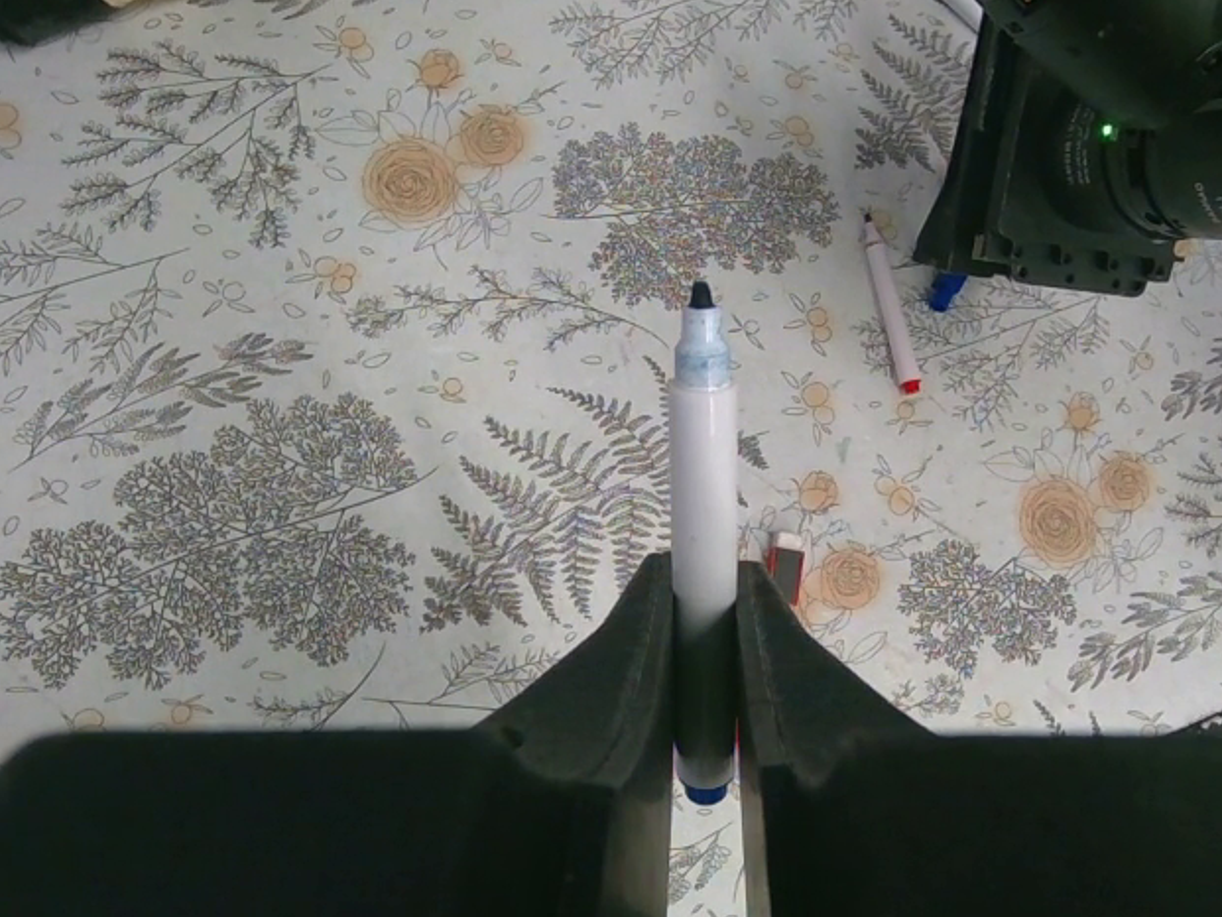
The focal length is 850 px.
1. If the arm must stay on the far side of the red pen seen at <890, 327> from the blue pen seen at <703, 451>, which side of the red pen seen at <890, 327> should it be on, left or right?
Right
2. Which side of the red pen seen at <890, 327> needs a block so the blue pen seen at <703, 451> can't slide sideways into it, left or right, from the camera's view?
Left
